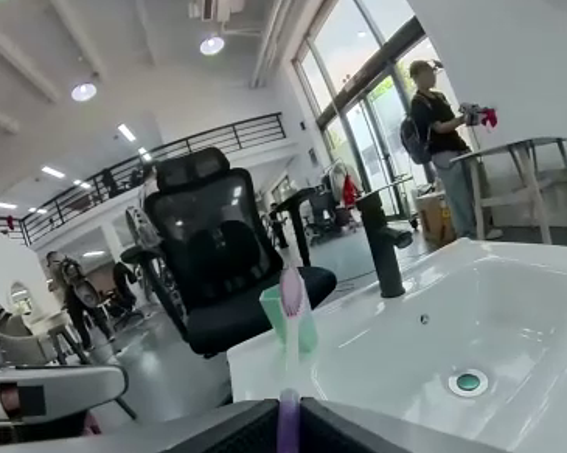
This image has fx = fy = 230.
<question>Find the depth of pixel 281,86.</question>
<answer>5.66 meters</answer>
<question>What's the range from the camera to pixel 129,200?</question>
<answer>4.85 meters</answer>
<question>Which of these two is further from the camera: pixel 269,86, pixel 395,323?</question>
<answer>pixel 269,86</answer>
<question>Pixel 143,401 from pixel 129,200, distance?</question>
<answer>4.89 meters</answer>
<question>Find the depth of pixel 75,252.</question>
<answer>4.27 meters</answer>
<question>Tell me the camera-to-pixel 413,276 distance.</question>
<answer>0.40 meters</answer>
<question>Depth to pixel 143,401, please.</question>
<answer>1.04 meters</answer>
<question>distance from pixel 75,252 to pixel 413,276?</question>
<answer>6.21 meters</answer>
